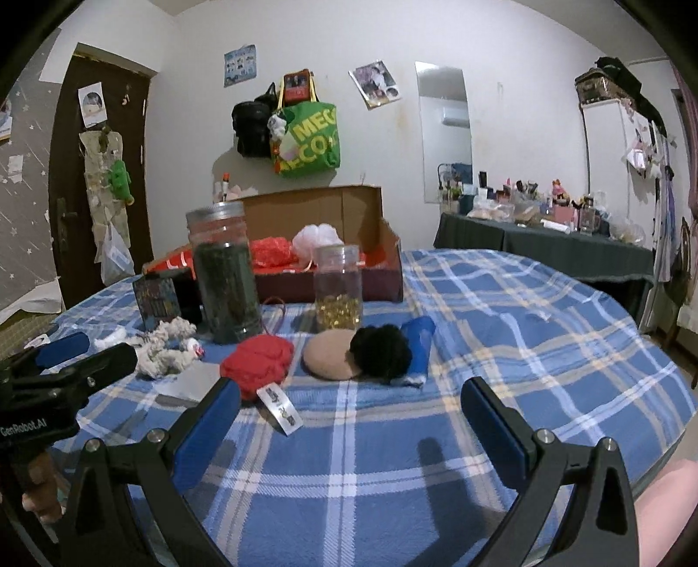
Input: Tell which is farther away: the spot at pixel <260, 82> or the spot at pixel <295, 359>.
1. the spot at pixel <260, 82> 2. the spot at pixel <295, 359>
Output: 1. the spot at pixel <260, 82>
Input: Tell which is farther away: the spot at pixel <278, 233> or the spot at pixel <204, 329>.
1. the spot at pixel <278, 233> 2. the spot at pixel <204, 329>
Output: 1. the spot at pixel <278, 233>
Input: Tell which is farther away: the spot at pixel <237, 466> or the spot at pixel <289, 257>.
1. the spot at pixel <237, 466> 2. the spot at pixel <289, 257>
Output: 2. the spot at pixel <289, 257>
Input: What's the as-the-crow-flies distance from the spot at pixel <204, 329> to the spot at pixel <237, 466>?
1. 27 centimetres 2. 19 centimetres 3. 39 centimetres 4. 13 centimetres
Output: 2. 19 centimetres
Input: In this picture, how far from the camera is the spot at pixel <542, 124>?
1. 109 centimetres 2. 77 centimetres
Output: 1. 109 centimetres
